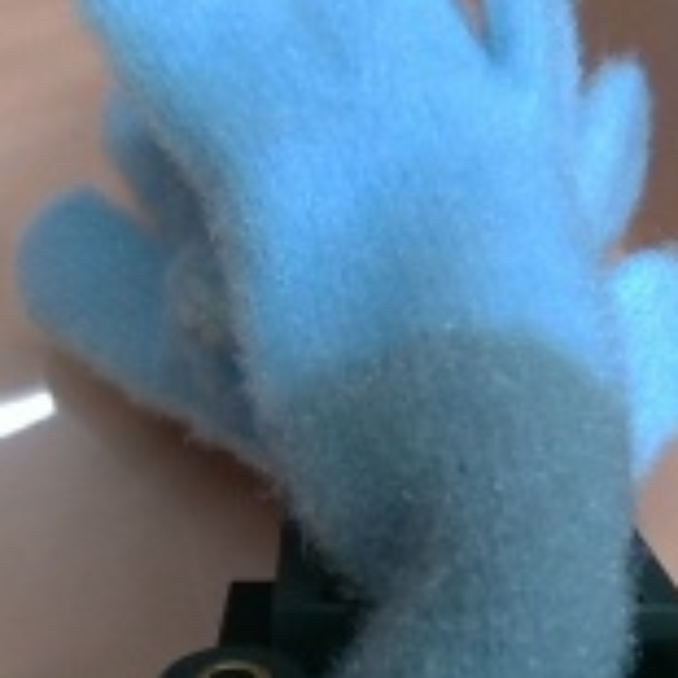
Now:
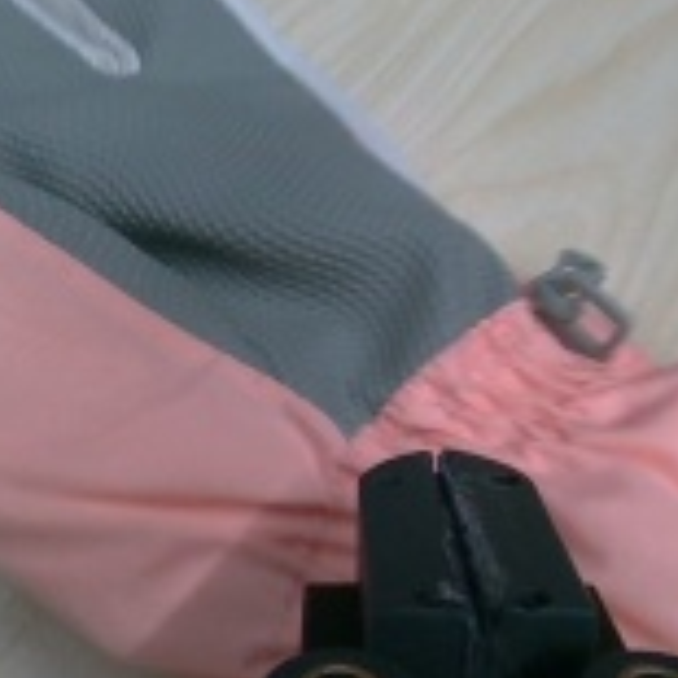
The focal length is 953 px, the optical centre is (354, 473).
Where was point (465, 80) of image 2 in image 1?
out of view
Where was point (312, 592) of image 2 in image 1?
on the gripper
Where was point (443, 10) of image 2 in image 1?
out of view
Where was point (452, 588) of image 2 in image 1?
on the gripper
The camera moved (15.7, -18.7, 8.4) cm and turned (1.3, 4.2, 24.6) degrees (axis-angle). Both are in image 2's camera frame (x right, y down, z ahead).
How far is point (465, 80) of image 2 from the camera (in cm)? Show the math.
In image 1: out of view, so can't triangulate
Depth by eye ≈ 19.7 cm
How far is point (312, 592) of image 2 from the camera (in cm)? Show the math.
In image 1: it moves with the camera, so can't triangulate
Depth by eye ≈ 9.7 cm
